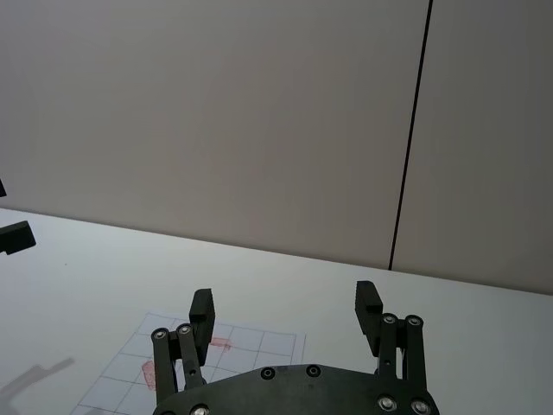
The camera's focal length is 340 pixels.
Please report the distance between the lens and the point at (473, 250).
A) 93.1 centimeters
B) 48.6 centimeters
B)
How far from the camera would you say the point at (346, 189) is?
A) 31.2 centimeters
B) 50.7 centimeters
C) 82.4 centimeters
B)
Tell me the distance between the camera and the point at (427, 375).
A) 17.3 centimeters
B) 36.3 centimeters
B)
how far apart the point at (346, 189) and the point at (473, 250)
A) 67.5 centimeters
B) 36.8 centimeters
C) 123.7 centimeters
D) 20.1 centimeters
D)
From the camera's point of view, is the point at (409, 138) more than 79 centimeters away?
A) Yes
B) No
B)
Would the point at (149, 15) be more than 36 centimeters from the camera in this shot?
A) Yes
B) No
A)
